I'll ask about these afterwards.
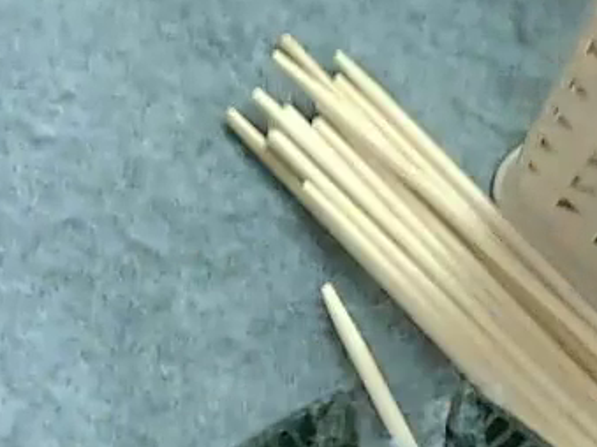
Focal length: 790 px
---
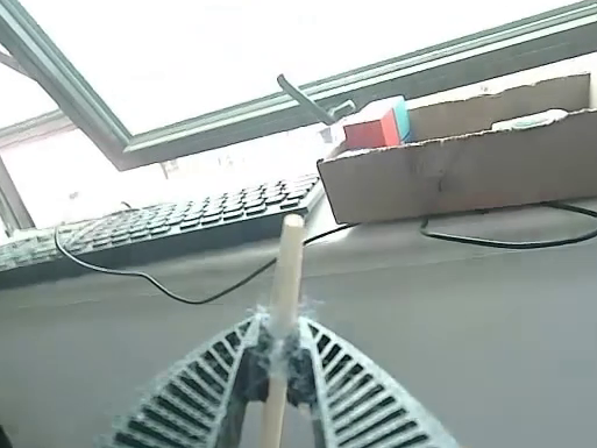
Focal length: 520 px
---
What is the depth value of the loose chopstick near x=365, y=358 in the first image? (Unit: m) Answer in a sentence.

That's 0.235 meters.

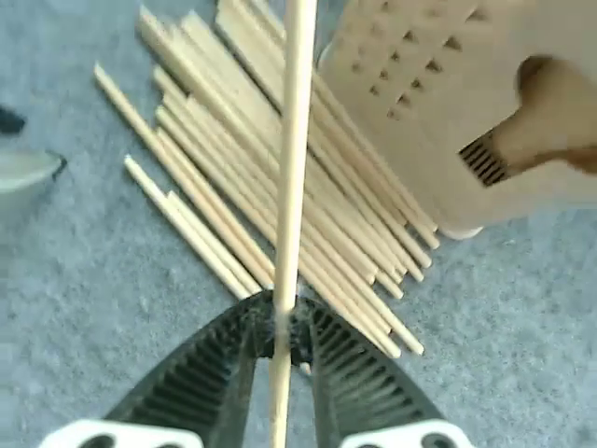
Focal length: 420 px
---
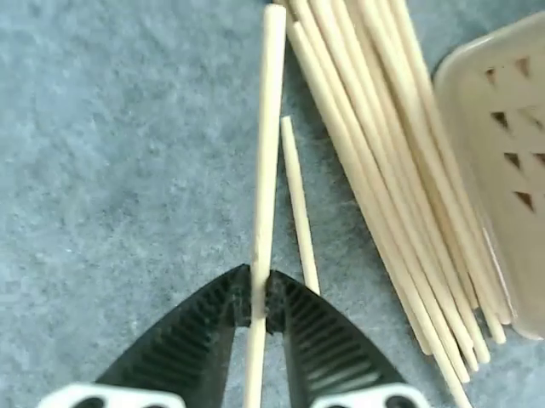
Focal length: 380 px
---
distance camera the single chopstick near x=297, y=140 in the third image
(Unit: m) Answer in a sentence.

It's about 0.098 meters away.

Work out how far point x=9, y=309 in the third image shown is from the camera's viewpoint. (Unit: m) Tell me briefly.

Roughly 0.206 meters from the viewpoint.

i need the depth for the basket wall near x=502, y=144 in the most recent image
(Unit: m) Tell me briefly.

Around 0.137 meters.

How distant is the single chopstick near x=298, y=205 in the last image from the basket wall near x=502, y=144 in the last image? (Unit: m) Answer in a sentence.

I'd say 0.078 meters.

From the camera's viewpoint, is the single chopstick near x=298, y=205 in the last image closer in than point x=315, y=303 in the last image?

nope

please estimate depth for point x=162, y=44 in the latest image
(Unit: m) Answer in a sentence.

That's 0.146 meters.

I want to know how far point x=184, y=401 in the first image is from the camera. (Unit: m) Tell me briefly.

0.237 meters.

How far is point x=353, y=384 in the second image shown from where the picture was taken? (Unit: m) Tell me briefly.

About 0.103 meters from the camera.

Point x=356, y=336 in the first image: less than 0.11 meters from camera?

nope

